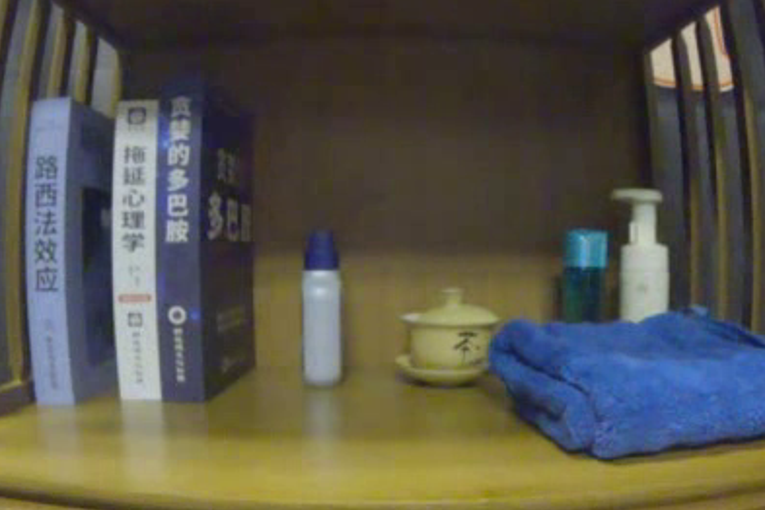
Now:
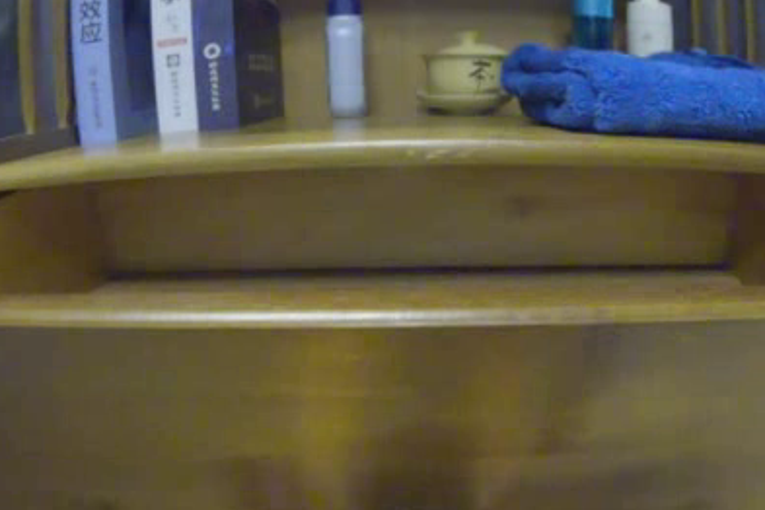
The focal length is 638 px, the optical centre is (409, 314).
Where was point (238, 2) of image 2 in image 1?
[207, 255]
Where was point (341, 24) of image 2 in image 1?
[318, 281]
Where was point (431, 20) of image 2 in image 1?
[413, 264]
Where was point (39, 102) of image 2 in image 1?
out of view
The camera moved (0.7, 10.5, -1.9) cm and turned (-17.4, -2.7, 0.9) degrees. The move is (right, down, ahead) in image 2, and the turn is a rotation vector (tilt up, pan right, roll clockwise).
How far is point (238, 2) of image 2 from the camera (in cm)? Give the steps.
Same point in image 1: (207, 255)
Lens distortion: too large to triangulate
Depth by eye ~ 43.8 cm
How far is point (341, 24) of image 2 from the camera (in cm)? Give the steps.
Same point in image 1: (318, 281)
Lens distortion: too large to triangulate
Depth by eye ~ 49.2 cm
